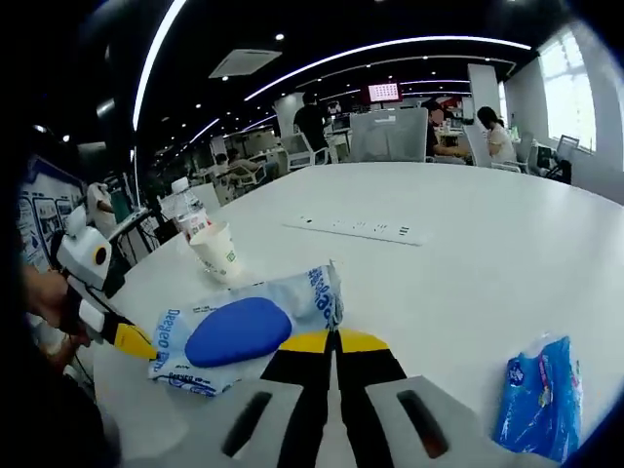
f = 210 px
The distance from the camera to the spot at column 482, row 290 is 19 centimeters.
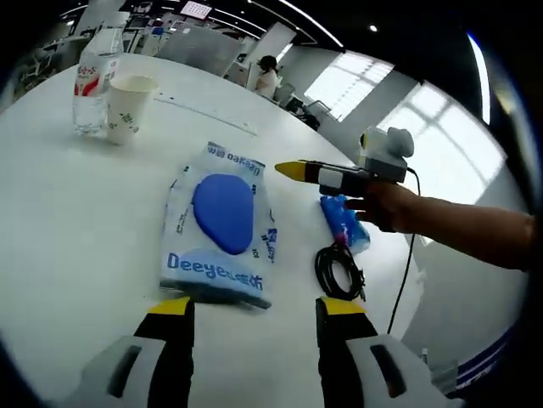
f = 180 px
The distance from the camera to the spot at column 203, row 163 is 21 centimeters.
